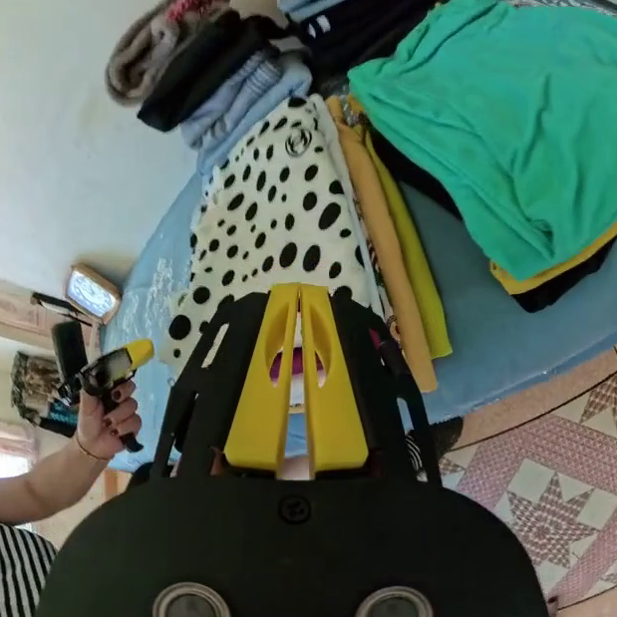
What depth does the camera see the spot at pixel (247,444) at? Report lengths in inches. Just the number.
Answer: 2.5
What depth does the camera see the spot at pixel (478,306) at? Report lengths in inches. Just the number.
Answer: 9.7
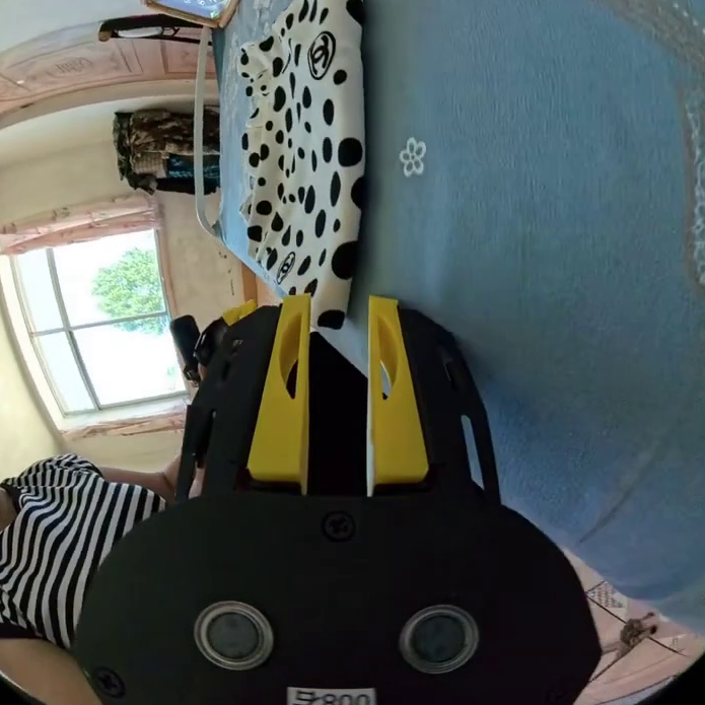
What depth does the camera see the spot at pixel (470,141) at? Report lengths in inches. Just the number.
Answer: 3.1
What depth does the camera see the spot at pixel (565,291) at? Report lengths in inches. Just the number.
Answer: 2.8
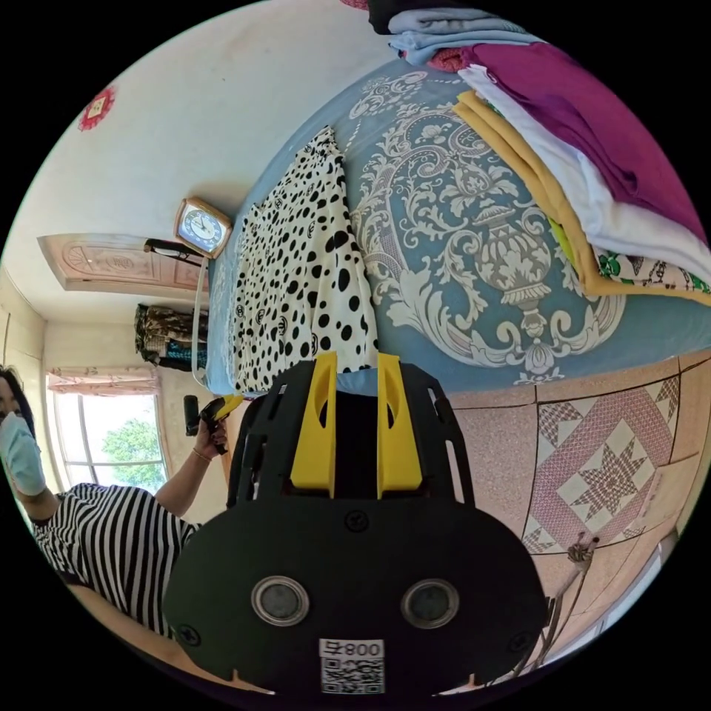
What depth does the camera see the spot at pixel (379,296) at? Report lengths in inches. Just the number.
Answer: 10.5
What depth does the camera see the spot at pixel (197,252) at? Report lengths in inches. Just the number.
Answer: 47.6
